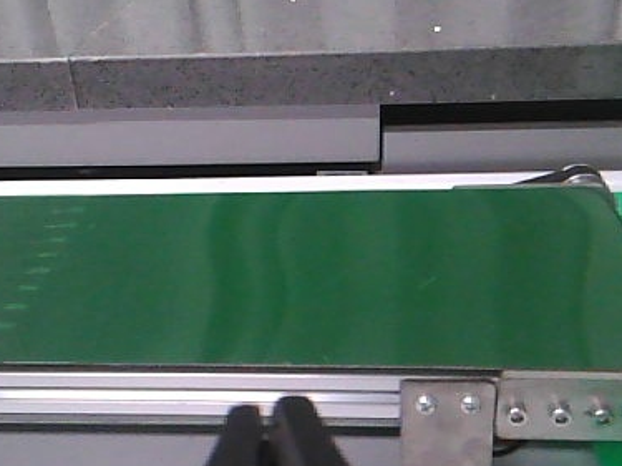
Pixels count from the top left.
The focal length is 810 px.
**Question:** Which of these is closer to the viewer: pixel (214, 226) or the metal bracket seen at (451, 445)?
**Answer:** The metal bracket seen at (451, 445), it seems.

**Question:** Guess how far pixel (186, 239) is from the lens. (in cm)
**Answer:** Roughly 38.4 centimetres from the viewpoint.

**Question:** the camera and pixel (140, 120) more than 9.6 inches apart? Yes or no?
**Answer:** Yes.

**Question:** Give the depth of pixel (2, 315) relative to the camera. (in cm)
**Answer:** 33.4 centimetres.

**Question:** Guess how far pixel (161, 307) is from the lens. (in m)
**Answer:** Around 0.336 metres.

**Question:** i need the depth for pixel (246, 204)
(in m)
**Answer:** About 0.414 metres.

